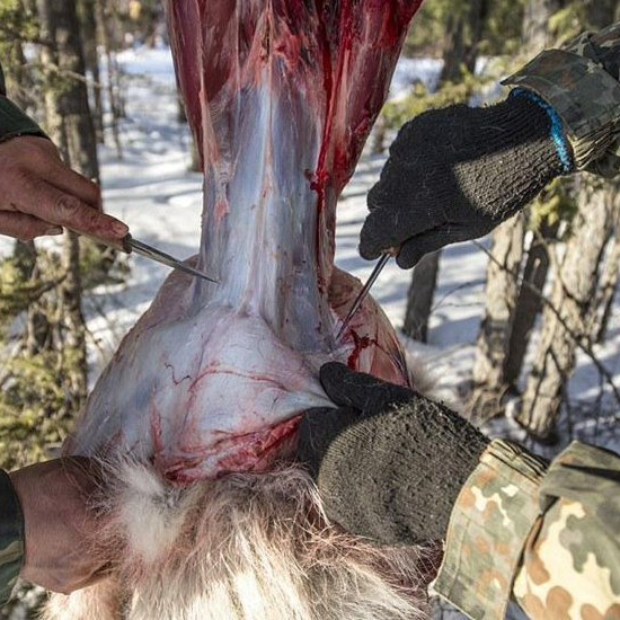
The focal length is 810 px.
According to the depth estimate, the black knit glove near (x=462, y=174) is 55 cm from the camera.
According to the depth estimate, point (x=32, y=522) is 46 cm from the camera.
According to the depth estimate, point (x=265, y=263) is 51 cm from the camera.
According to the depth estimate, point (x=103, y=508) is 47 cm from the camera.
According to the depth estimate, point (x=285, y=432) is 47 cm from the camera.
